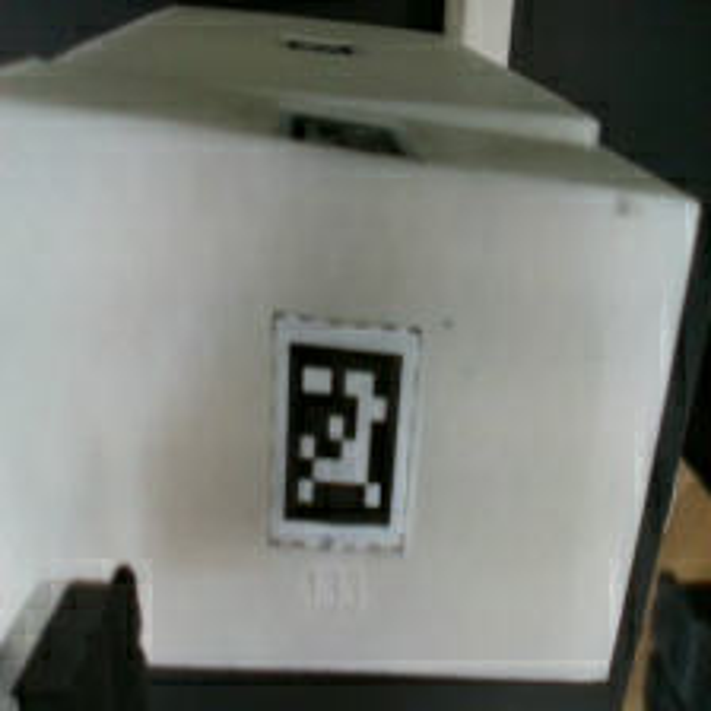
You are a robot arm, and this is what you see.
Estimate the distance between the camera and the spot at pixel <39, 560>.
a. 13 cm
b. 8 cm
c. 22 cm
b.

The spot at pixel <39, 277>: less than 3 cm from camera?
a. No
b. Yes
a.

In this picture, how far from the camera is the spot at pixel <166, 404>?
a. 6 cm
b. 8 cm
b.

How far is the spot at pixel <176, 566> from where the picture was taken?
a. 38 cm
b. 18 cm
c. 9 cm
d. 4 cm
c.

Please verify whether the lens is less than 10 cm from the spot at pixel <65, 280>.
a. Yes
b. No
a.

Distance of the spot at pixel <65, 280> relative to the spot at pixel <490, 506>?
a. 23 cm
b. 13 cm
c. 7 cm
c.

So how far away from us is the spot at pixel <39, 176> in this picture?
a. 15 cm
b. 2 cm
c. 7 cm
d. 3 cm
c.

